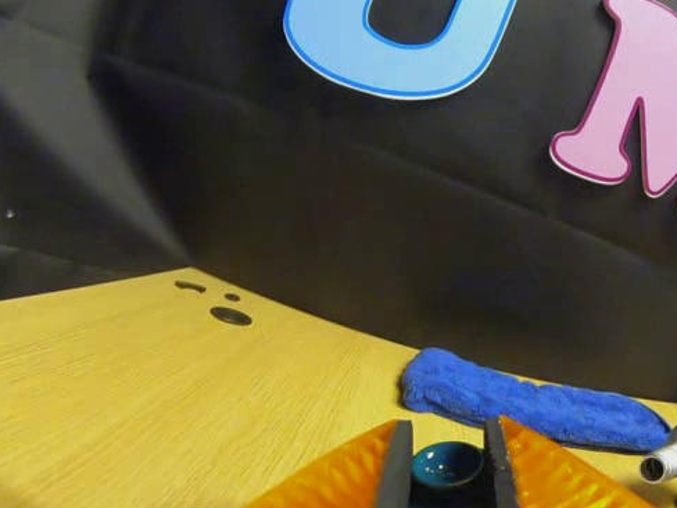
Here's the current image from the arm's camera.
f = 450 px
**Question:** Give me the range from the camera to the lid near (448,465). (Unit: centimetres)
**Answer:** The camera sees the lid near (448,465) at a depth of 11.7 cm.

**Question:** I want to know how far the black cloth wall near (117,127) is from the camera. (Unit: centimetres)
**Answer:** The z-distance from the camera to the black cloth wall near (117,127) is 65.4 cm.

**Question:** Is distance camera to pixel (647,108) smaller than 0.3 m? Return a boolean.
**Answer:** False

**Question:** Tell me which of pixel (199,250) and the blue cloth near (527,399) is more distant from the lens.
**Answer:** Of pixel (199,250) and the blue cloth near (527,399), the one with the larger depth is pixel (199,250).

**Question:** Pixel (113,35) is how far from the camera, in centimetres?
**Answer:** The distance between the lens and pixel (113,35) is 61.5 cm.

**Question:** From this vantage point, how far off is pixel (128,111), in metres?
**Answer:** In this image, the depth of pixel (128,111) is roughly 0.645 m.

